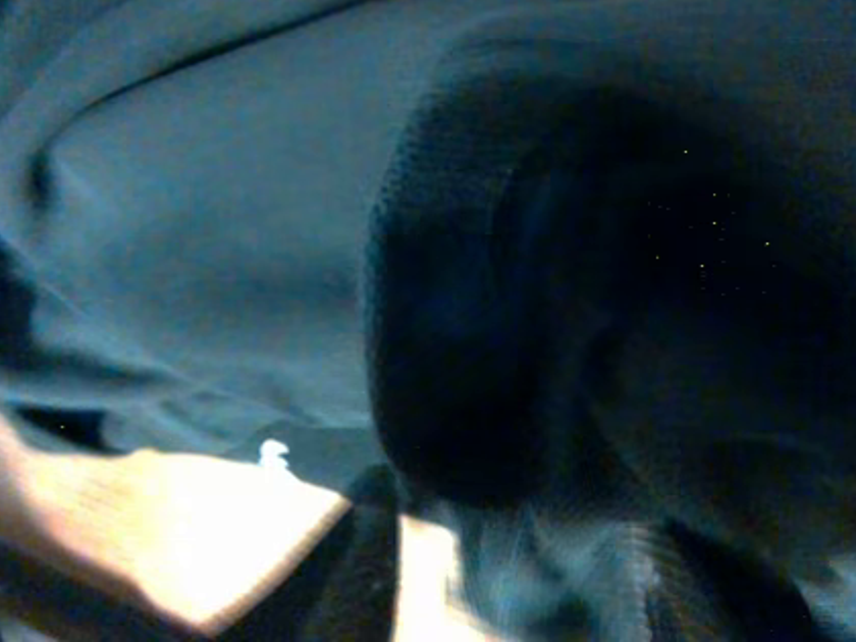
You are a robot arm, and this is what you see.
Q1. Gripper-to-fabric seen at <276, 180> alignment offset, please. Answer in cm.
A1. 4.9 to the left, then 3.1 up

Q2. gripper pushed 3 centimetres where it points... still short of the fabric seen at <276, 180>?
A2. yes

